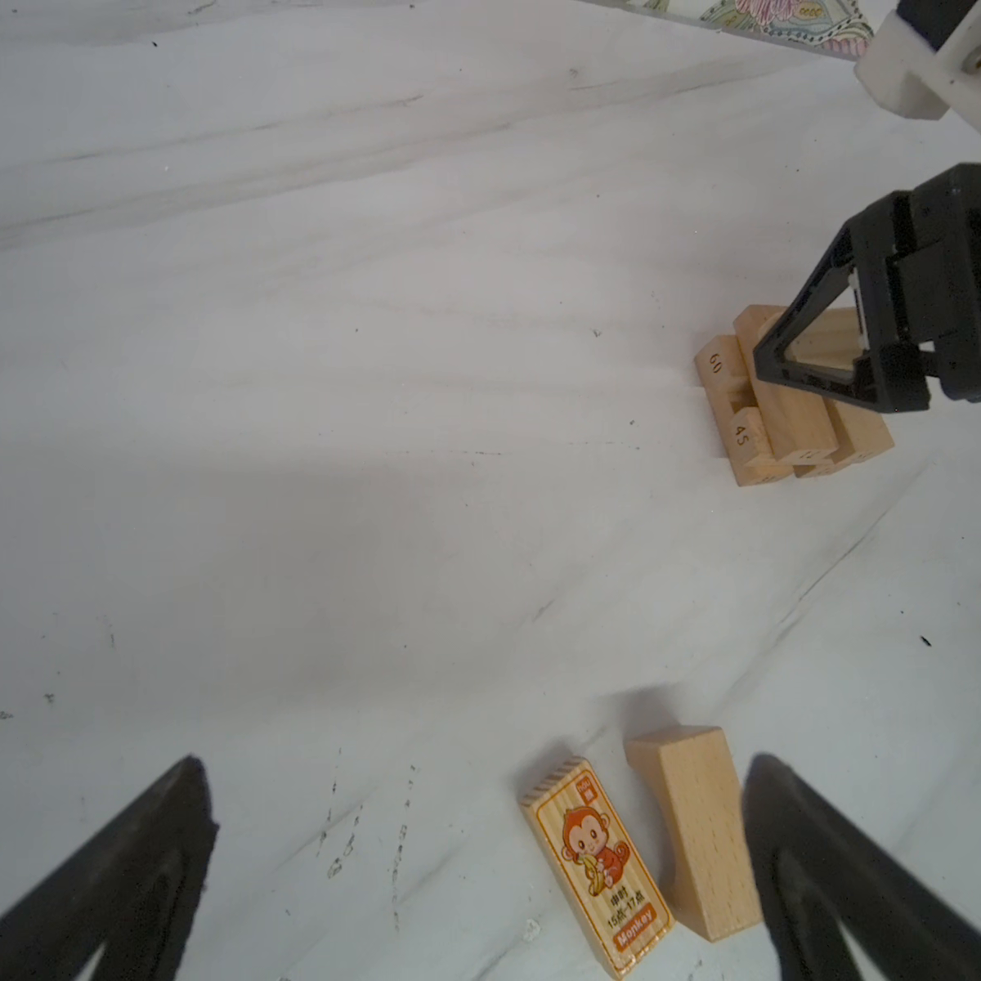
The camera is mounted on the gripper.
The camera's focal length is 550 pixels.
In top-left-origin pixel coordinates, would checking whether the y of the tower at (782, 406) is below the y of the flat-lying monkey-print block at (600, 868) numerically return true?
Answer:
yes
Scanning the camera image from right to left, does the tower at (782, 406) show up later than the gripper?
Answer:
no
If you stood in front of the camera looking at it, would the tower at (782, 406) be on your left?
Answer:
yes
